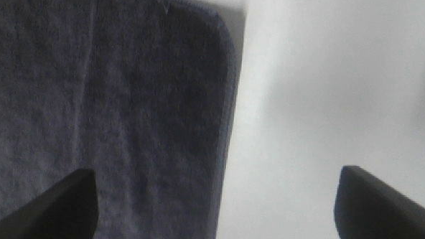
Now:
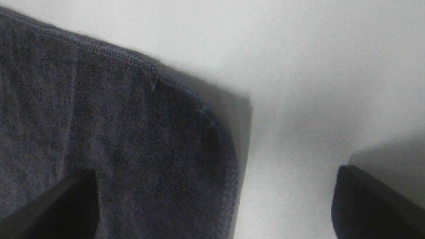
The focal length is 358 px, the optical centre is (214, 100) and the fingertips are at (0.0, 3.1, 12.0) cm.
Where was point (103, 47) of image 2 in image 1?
out of view
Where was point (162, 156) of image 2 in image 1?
[174, 68]
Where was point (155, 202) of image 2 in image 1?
[169, 107]
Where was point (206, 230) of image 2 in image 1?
[212, 119]
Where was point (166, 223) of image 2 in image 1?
[178, 122]
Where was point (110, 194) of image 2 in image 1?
[128, 109]
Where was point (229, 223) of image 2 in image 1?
[230, 109]
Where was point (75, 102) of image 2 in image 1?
[94, 34]
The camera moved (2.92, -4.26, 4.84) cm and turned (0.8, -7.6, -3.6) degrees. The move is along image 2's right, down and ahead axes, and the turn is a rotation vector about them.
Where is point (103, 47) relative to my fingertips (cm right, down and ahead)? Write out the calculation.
Same point in image 1: out of view, so can't triangulate
Depth by eye: about 17.2 cm
Right of the camera = (x - centre x) * depth / focal length = (103 - 214) * 17.2 / 358 = -5.3 cm
Down from the camera = (y - centre y) * depth / focal length = (47 - 100) * 17.2 / 358 = -2.5 cm
From the fingertips = (right, down, depth) - fingertips = (-5.3, -2.5, 17.2) - (0.0, 3.1, 12.0) = (-5.3, -5.6, 5.2) cm
Between the fingers? no
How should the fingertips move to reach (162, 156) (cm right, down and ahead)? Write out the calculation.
Same point in image 1: (174, 68)
Lens distortion: small
Without the rotation = (174, 68) rotated by (-0.8, 7.6, 3.6) degrees = (224, 72)
Disparity in y = 72 - 156 = -84 px
Pixels from centre = 72 - 100 = -28 px
Depth = (focal length * move down - pixels from centre * move ahead) / disparity = (358 * (-4.26) - (-28) * 4.84) / (-84) = (-1525.08 - (-135.52)) / (-84) = -1389.56 / (-84) = 16.5 cm
Right of the camera = (x - centre x) * depth / focal length = (162 - 214) * 16.5 / 358 = -2.4 cm
Down from the camera = (y - centre y) * depth / focal length = (156 - 100) * 16.5 / 358 = 2.6 cm
From the fingertips = (right, down, depth) - fingertips = (-2.4, 2.6, 16.5) - (0.0, 3.1, 12.0) = (-2.4, -0.5, 4.5) cm
Between the fingers? no
